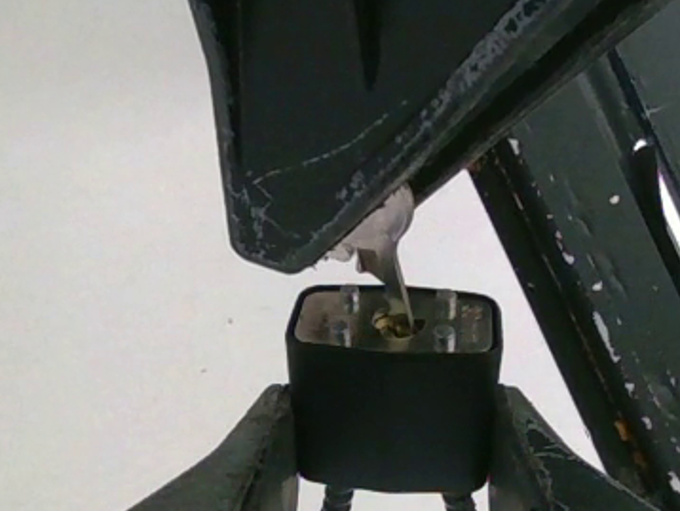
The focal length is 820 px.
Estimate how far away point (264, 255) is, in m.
0.12
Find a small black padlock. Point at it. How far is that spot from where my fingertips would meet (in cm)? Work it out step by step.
Where the fingertips would meet: at (398, 403), depth ≈ 14.9 cm
Small black padlock: at (392, 378), depth ≈ 12.6 cm
Ahead = object depth - fingertip depth = 12.6 - 14.9 = -2.3 cm
Right of the fingertips ≈ -0.1 cm
Down from the fingertips ≈ -0.6 cm
Straight-line distance = sqrt(ahead^2 + right^2 + down^2) = sqrt((-2.3)^2 + (-0.1)^2 + (-0.6)^2) = 2.4 cm
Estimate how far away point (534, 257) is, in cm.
35.9
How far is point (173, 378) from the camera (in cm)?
32.7
